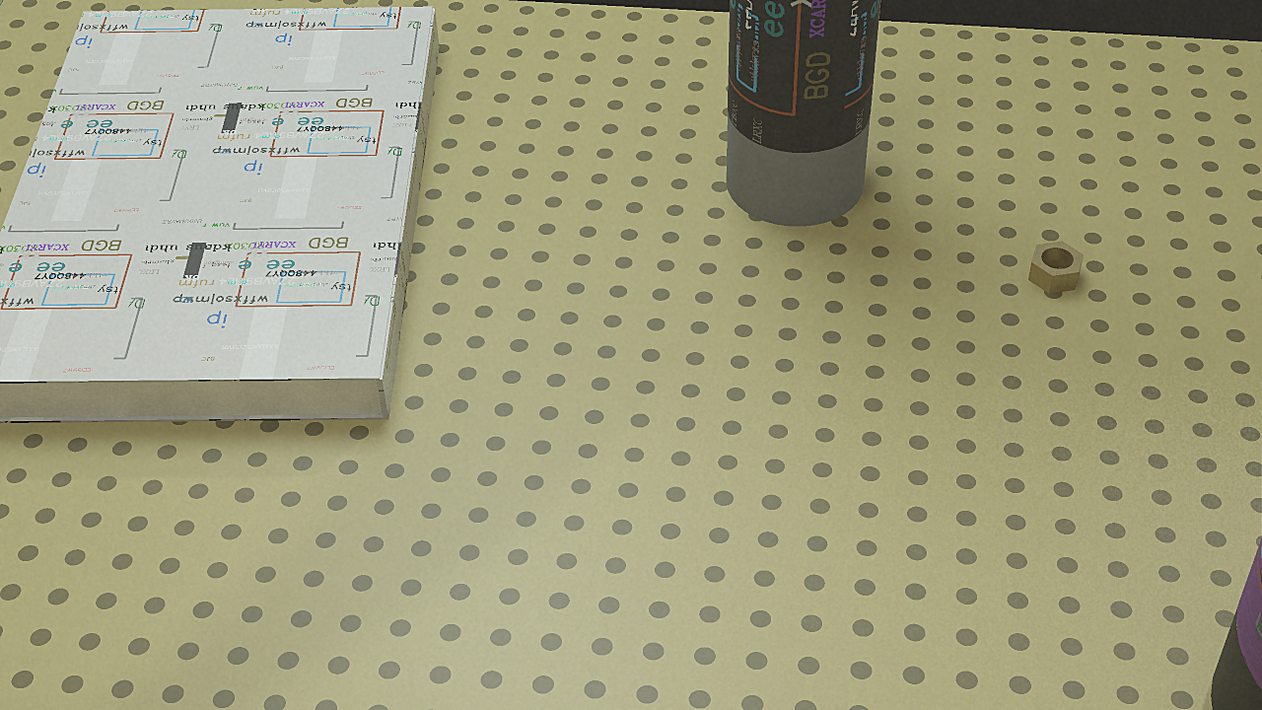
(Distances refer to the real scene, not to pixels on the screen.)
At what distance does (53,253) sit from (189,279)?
0.06 metres

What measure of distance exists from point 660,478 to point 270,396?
152mm

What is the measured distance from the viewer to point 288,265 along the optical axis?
732mm

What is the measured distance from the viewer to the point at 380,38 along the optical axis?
2.757 ft

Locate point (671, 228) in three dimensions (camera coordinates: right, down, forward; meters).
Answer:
(0.017, -0.054, 0.778)

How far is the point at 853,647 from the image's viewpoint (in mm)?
624

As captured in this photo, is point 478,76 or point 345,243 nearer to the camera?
point 345,243

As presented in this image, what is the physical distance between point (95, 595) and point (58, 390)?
9.1 cm

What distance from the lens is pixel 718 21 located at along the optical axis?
2.900 feet

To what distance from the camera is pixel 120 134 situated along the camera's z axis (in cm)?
79.4

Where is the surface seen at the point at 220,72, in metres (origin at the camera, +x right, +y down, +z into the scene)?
(-0.185, -0.127, 0.825)

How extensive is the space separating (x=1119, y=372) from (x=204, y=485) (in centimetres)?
35.3

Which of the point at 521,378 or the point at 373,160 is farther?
the point at 373,160

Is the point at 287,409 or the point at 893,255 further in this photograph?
the point at 893,255

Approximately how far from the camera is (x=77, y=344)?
703 millimetres

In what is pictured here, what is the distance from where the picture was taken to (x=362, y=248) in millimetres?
739

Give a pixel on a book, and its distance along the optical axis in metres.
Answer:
[218,218], 0.754 metres

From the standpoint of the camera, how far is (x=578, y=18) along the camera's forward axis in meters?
0.89
